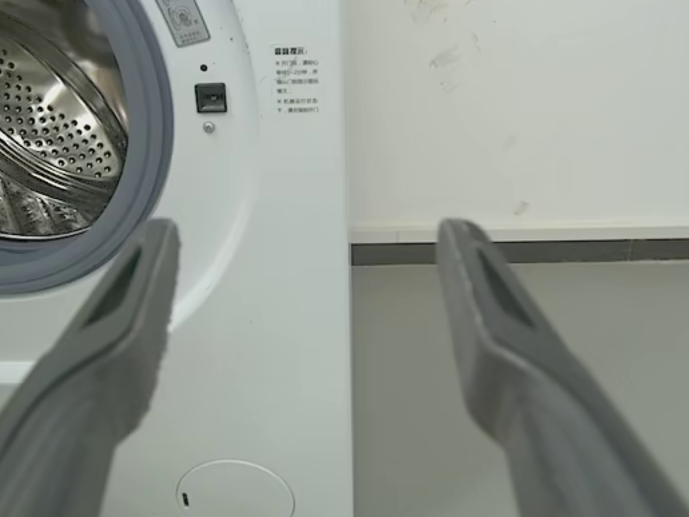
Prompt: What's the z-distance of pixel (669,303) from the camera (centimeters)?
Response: Around 109.0 centimeters.

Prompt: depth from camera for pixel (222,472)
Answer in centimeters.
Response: Around 63.1 centimeters.

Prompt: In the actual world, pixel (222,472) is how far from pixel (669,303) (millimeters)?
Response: It comes to 788 millimeters.

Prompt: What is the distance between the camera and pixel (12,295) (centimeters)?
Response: That's 55.4 centimeters.

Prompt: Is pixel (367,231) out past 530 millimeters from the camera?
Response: yes

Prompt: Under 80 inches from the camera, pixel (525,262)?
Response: yes

